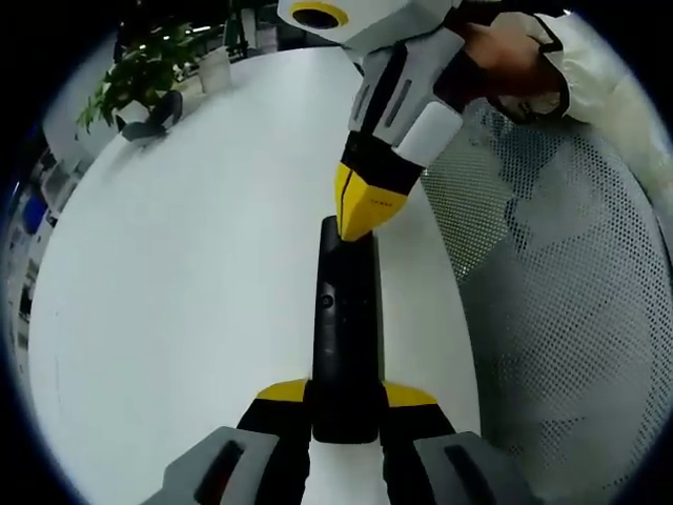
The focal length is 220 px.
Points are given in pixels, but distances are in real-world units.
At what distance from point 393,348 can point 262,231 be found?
0.13m

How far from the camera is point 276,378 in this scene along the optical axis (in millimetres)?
125

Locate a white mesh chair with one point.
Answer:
[557,316]

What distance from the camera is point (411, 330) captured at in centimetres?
14.1

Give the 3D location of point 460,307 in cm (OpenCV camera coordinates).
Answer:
(8.3, 2.9, 14.9)

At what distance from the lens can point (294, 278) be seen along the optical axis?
155 mm

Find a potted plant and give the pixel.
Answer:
[142,74]

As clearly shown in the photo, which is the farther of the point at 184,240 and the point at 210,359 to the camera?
the point at 184,240

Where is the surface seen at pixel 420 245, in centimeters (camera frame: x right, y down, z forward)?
(5.7, -1.9, 17.0)

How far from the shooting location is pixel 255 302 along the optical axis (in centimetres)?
14.6

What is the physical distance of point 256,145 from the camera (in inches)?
9.01

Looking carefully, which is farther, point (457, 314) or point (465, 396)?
point (457, 314)

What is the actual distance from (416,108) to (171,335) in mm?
212

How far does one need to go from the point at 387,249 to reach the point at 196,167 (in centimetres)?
25.8

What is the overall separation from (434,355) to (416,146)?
0.12 metres

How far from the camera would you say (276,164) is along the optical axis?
0.21m

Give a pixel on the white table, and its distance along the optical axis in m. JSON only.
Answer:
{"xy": [179, 274], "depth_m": 0.152}

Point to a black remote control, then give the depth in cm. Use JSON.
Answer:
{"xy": [344, 331], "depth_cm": 11.9}

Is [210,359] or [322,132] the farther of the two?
[322,132]

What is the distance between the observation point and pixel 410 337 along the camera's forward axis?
0.457 feet

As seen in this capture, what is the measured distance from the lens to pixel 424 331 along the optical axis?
0.14m
